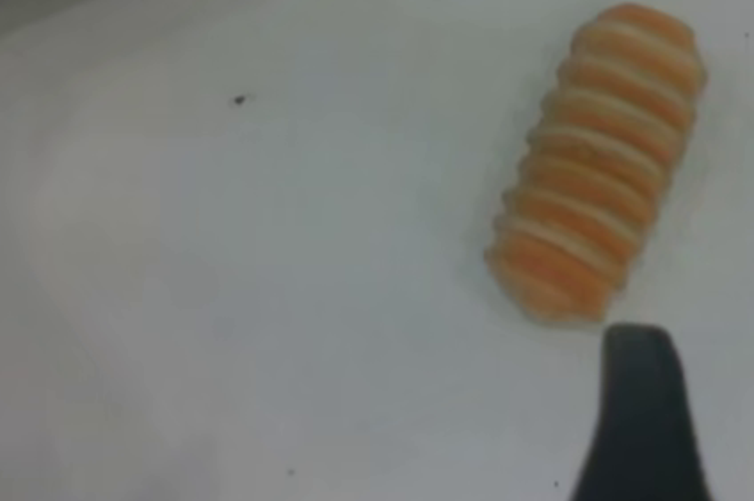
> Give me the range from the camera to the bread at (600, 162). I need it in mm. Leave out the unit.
440
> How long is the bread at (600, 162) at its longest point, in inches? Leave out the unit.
5.8
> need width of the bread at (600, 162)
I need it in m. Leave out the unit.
0.062
